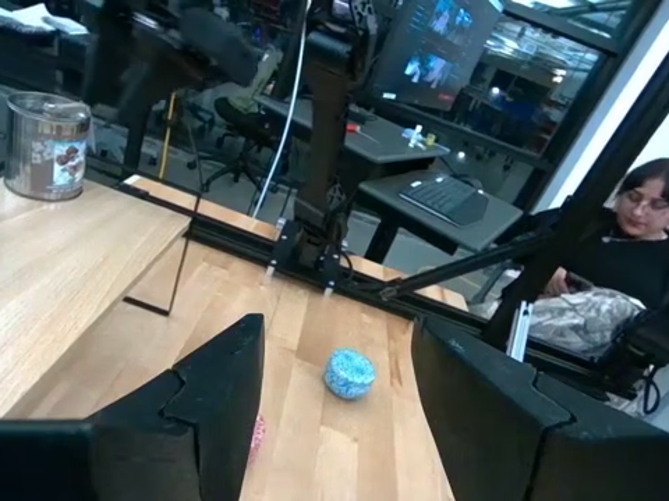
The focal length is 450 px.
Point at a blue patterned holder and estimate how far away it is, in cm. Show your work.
Pixel: (351, 369)
Edges: (327, 363), (369, 385)
Apparent span = sqrt((369 - 327)^2 + (385 - 363)^2) = 47 px
Physical span ≈ 5.9 cm
Depth = focal length * physical span / apparent span = 450 * 5.9 / 47 = 56.5 cm
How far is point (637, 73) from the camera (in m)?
3.091
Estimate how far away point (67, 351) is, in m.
0.317
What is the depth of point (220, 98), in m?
3.231
